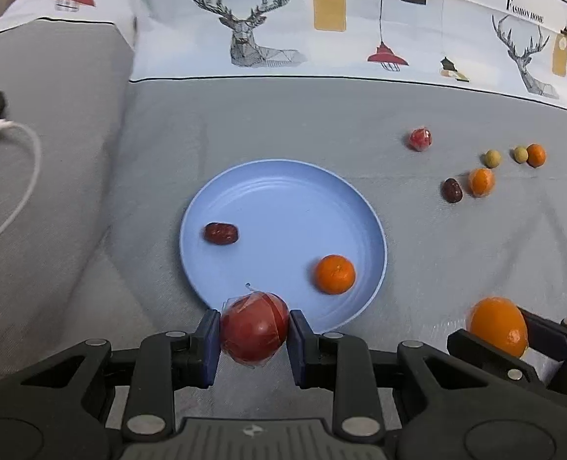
farther from camera: pixel (368, 361) or the wrapped red apple @ (254, 327)?
The wrapped red apple @ (254, 327)
Check which of pixel (458, 252) and pixel (528, 83) is farther from the camera.
Pixel (528, 83)
When you look at this picture and think about how far things are from the camera, which would you say is nearer, pixel (365, 76) or pixel (48, 14)?
Pixel (48, 14)
How far does the camera sit from pixel (457, 199)? A rough figure will do. Write numbers in words.
Forty-one centimetres
Tell me if pixel (22, 343) is nearer to the camera than 8 centimetres. True or false?
False
How much distance lies between pixel (368, 361) and pixel (458, 252), point to point? A rough figure will do. Write numbers in words.
Thirty-four centimetres
